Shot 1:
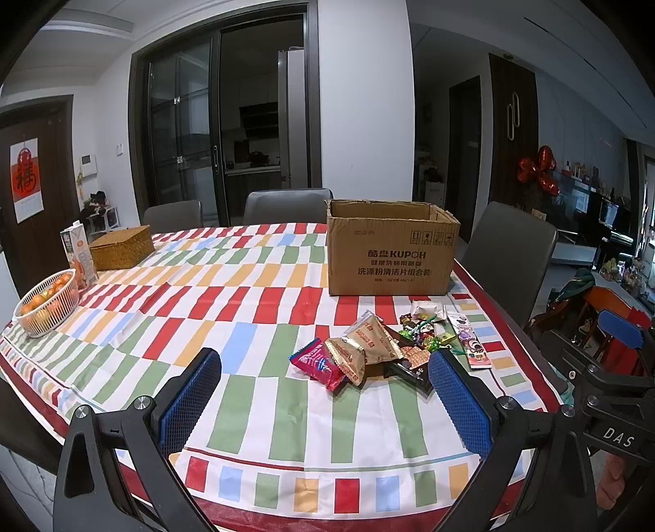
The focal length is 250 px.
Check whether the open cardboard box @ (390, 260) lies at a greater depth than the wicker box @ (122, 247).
no
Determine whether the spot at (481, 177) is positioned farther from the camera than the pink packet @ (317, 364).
yes
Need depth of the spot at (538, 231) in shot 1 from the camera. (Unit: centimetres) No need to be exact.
59 cm
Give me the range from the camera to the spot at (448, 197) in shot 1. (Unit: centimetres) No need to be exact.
327 cm
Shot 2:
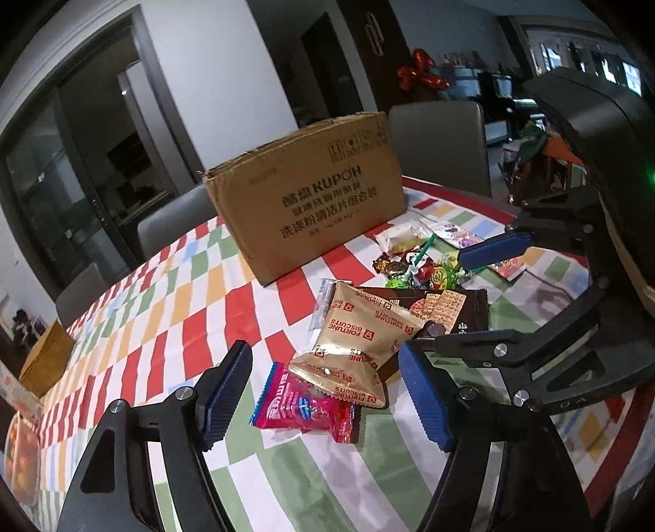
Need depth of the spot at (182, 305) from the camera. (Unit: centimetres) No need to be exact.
35 cm
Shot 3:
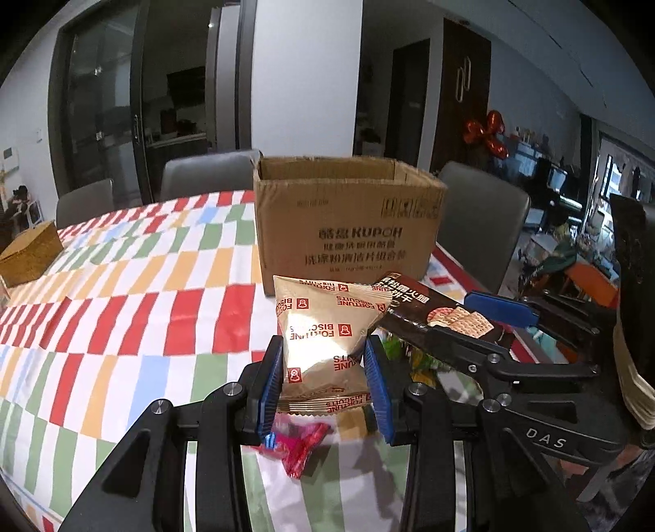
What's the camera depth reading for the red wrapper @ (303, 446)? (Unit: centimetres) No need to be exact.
16 cm
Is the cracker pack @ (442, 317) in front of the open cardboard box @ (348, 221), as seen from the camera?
yes
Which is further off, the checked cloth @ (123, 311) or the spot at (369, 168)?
the spot at (369, 168)
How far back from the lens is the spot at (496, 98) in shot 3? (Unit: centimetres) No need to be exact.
175 cm
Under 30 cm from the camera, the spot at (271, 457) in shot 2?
yes
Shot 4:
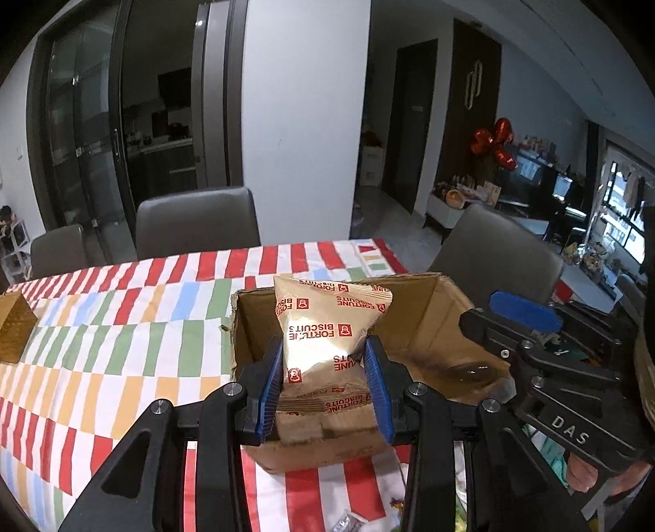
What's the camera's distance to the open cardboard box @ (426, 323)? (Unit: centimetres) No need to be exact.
31 cm
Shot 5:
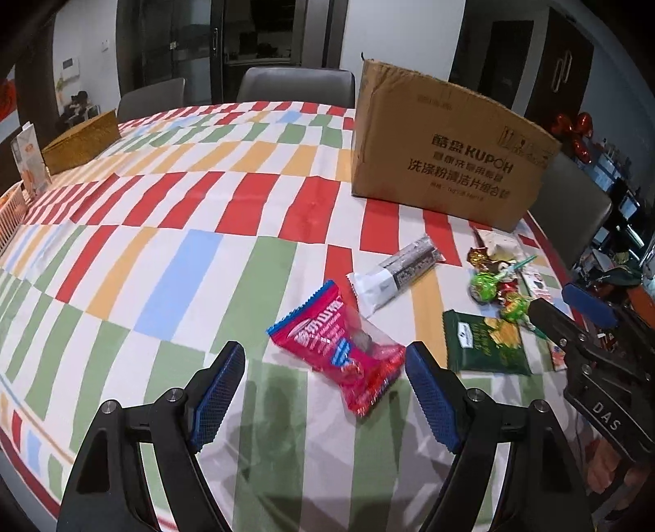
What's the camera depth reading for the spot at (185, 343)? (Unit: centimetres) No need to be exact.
15 cm
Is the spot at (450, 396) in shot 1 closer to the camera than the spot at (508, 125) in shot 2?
yes
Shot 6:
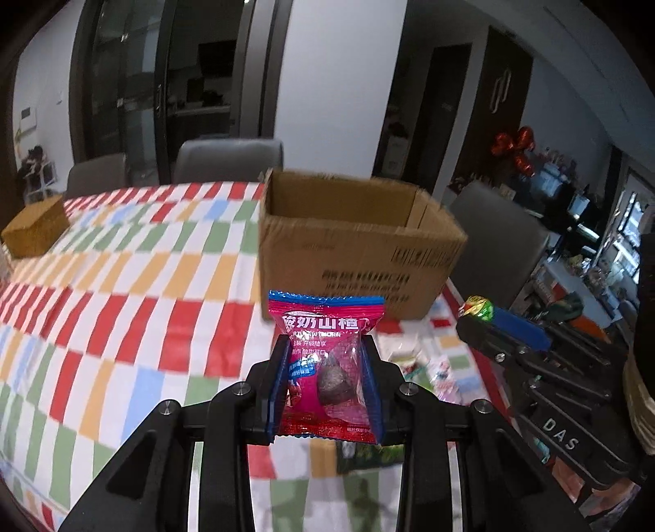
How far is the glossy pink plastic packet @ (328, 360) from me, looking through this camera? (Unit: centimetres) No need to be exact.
11 cm
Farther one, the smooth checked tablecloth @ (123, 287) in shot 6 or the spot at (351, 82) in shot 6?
the spot at (351, 82) in shot 6
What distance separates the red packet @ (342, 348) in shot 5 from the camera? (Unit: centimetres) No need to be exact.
13 cm
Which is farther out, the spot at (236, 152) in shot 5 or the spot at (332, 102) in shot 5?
the spot at (332, 102) in shot 5
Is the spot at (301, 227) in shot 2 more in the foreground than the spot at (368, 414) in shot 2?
no
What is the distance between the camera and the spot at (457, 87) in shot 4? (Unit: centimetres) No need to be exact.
155 cm
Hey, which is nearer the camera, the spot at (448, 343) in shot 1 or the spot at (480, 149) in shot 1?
the spot at (448, 343) in shot 1
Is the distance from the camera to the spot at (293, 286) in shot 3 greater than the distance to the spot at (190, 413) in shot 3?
yes
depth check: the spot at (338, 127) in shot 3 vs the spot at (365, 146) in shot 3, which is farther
the spot at (365, 146) in shot 3
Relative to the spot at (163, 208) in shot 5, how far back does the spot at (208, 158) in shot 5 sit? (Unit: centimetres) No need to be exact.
8 cm
